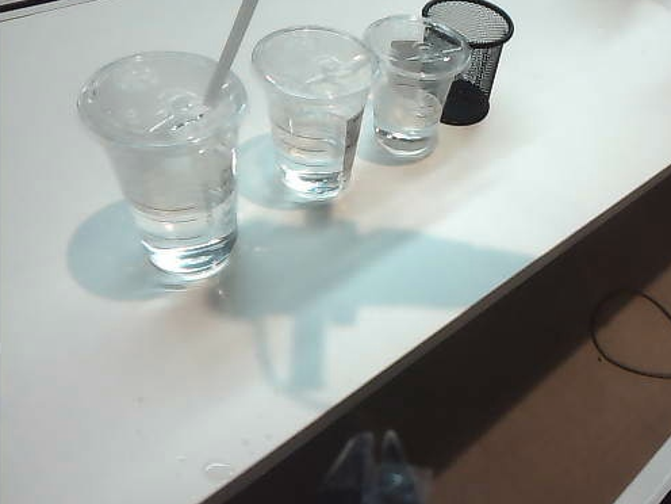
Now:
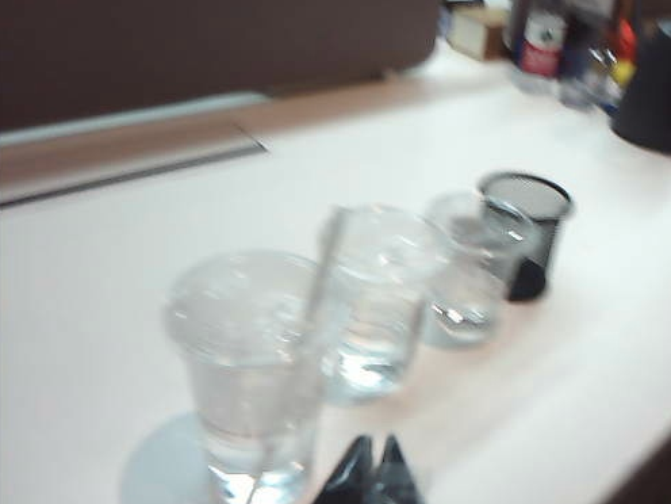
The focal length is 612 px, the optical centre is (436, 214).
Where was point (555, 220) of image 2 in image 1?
[494, 44]
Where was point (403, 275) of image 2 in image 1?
[334, 92]
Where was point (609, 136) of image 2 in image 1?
out of view
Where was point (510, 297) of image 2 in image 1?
[450, 120]
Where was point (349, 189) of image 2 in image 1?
[302, 10]
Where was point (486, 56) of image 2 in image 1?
out of view
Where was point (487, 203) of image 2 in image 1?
[427, 26]
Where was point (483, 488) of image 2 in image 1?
[405, 275]
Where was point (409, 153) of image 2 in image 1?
out of view
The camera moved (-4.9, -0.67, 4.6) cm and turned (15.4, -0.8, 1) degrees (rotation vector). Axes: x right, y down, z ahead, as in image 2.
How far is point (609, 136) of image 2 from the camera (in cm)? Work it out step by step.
Match in image 1: out of view, so can't triangulate
Depth ≈ 102.6 cm
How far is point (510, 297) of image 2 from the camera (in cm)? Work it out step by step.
Match in image 1: (450, 120)
Lens distortion: small
Without the rotation = (450, 120) rotated by (-15.4, 0.8, -1) degrees = (458, 285)
Disparity in x = 458 - 510 = -52 px
Pixels from centre = 458 - 436 = 22 px
Depth = (focal length · move right - pixels from centre · move ahead) / disparity = (612 · (-4.9) - 22 · 4.6) / (-52) = (-2998.8 - 101.2) / (-52) = -3100 / (-52) = 59.6 cm
